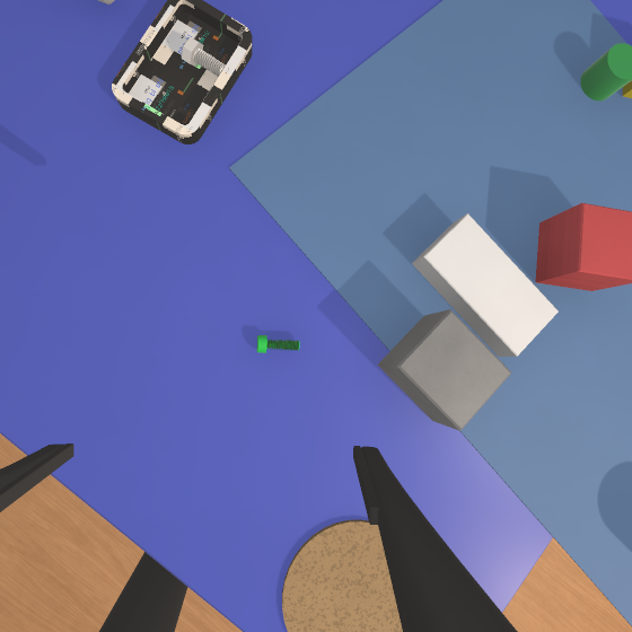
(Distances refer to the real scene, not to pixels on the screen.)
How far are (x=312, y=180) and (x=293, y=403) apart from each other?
0.545 ft

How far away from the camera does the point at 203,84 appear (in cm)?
32.7

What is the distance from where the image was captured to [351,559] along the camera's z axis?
309 mm

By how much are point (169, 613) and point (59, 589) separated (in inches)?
30.70

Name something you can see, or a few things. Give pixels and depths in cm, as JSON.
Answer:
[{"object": "coaster", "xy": [341, 582], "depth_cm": 30.7}, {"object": "box", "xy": [485, 287], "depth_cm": 31.6}, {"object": "bolt", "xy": [277, 344], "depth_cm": 31.1}, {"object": "block", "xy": [445, 369], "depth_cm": 28.3}, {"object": "cube", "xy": [586, 248], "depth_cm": 30.4}, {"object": "cylinder", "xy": [608, 72], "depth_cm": 34.5}]

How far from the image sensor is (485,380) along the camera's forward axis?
11.26 inches

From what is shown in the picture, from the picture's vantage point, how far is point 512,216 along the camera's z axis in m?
0.352

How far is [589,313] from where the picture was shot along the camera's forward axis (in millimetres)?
354

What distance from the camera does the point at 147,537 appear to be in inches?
11.69

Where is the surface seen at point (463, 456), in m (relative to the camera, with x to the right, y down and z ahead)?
(0.110, 0.105, 0.331)

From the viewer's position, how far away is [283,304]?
0.323 meters

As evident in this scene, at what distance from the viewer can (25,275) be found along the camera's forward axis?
0.989ft

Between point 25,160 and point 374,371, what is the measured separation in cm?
28.8

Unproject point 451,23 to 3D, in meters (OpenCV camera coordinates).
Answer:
(0.111, -0.238, 0.361)

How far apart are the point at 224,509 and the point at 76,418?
0.118 metres

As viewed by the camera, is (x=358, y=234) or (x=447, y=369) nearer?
(x=447, y=369)

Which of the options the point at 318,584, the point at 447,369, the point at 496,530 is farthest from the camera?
the point at 496,530

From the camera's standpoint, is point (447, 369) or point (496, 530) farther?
point (496, 530)
